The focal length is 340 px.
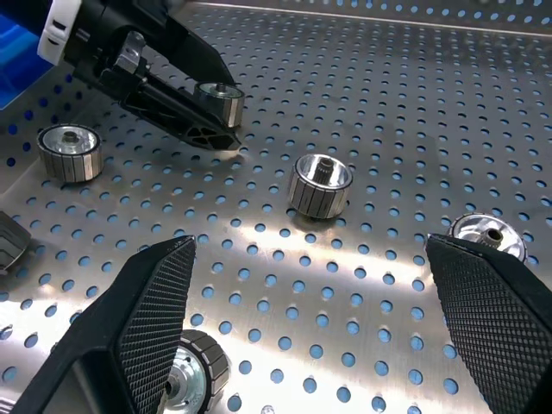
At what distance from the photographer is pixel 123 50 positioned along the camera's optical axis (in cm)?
19.0

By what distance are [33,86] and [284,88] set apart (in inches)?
7.46

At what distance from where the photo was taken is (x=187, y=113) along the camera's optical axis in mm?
221

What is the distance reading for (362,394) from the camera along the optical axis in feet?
0.51

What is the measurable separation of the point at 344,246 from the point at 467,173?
11.4 centimetres

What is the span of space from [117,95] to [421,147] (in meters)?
0.21

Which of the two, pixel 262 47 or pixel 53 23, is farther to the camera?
pixel 262 47

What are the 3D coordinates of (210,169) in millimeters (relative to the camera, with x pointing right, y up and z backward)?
(-42, 26, -240)

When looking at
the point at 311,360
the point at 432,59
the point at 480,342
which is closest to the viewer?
the point at 480,342

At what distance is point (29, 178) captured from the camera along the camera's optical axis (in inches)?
9.32

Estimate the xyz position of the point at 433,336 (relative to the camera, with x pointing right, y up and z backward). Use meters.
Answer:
(0.082, -0.066, -0.172)

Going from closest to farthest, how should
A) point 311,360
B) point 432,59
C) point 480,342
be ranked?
point 480,342 < point 311,360 < point 432,59

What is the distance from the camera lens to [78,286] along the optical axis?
0.19 m

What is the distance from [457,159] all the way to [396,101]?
75 millimetres

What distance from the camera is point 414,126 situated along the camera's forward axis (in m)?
0.27

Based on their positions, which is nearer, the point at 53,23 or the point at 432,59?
the point at 53,23

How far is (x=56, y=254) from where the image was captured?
0.20m

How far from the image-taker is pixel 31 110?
237 mm

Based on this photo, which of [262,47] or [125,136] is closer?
[125,136]

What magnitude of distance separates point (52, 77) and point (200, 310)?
0.675 feet

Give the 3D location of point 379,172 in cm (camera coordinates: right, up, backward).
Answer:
(7.6, 2.4, -23.9)

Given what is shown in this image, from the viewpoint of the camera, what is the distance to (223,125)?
0.788 ft

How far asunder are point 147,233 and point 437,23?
14.72 inches
